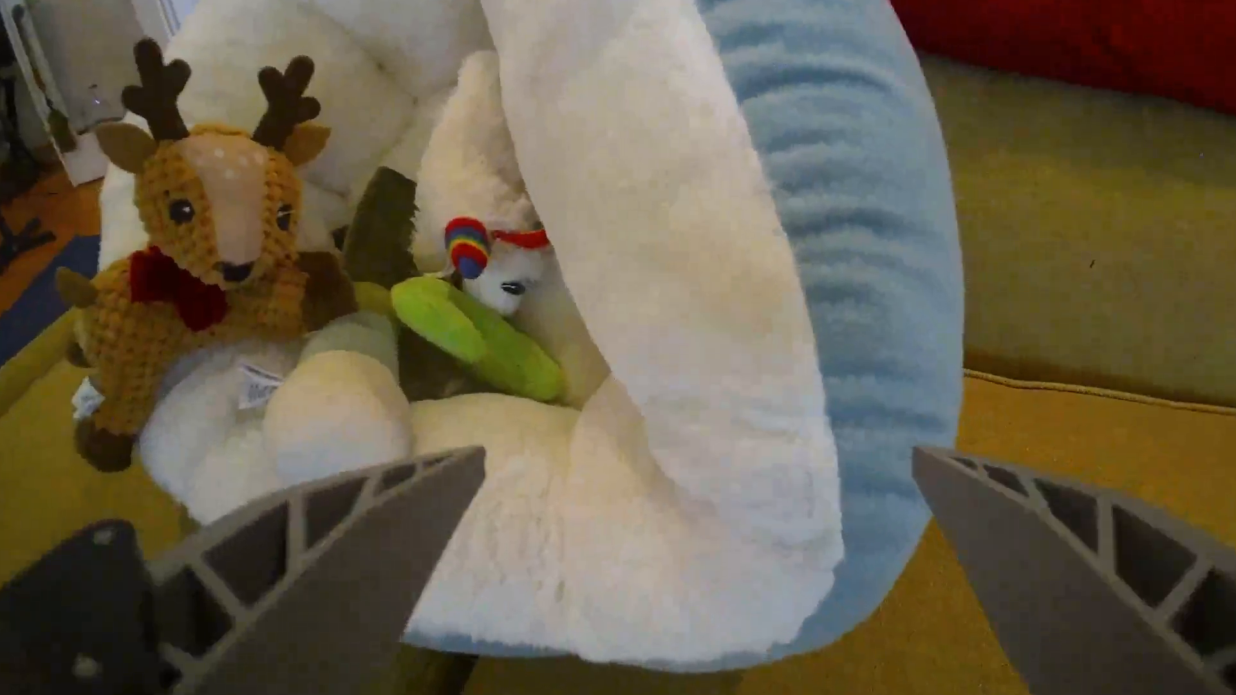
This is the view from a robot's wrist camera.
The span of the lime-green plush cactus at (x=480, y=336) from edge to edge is 1.4 in.
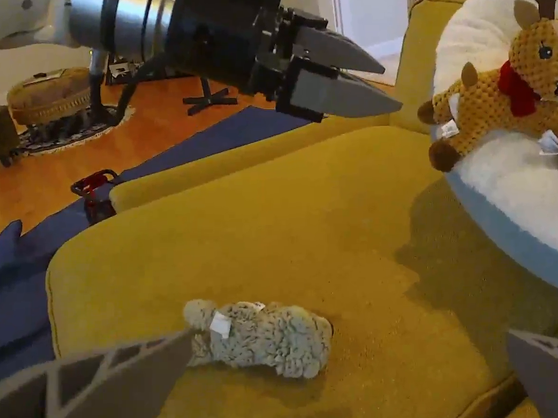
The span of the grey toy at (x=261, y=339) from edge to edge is 2.1 in.
